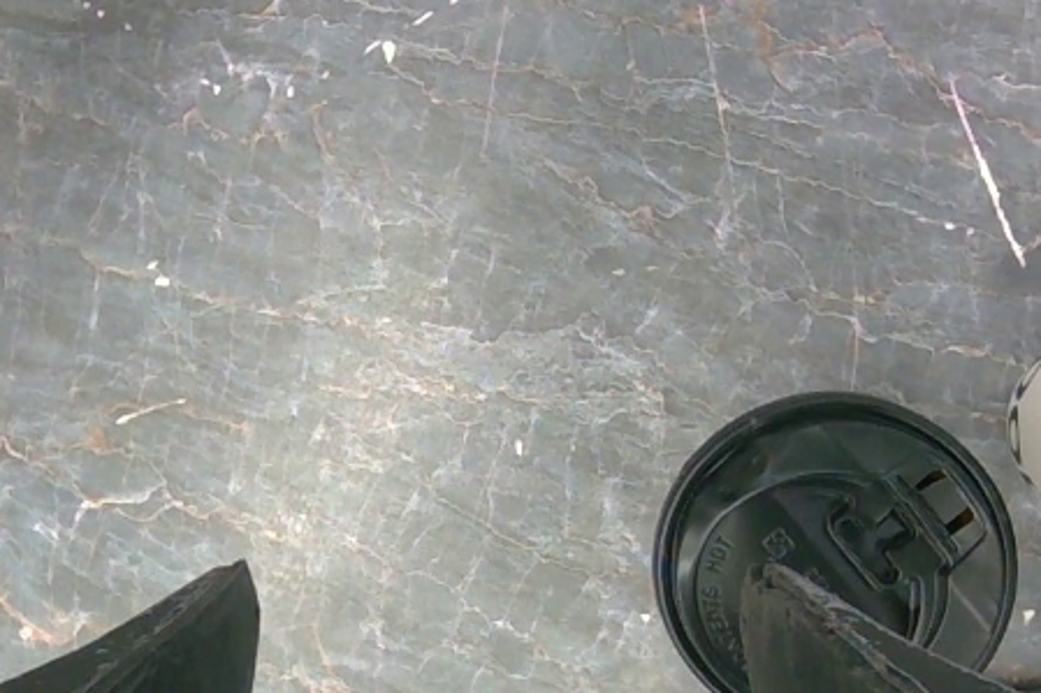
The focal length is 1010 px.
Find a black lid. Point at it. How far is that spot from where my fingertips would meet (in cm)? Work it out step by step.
Where the fingertips would meet: at (496, 587), depth ≈ 15.0 cm
Black lid: at (828, 487), depth ≈ 24.4 cm
Ahead = object depth - fingertip depth = 24.4 - 15.0 = 9.4 cm
Right of the fingertips ≈ 8.0 cm
Down from the fingertips ≈ -1.3 cm
Straight-line distance = √(ahead² + right² + down²) = √(9.4² + 8.0² + (-1.3)²) = 12.4 cm
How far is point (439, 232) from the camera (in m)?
0.383
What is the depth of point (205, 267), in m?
0.404
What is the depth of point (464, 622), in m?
0.394
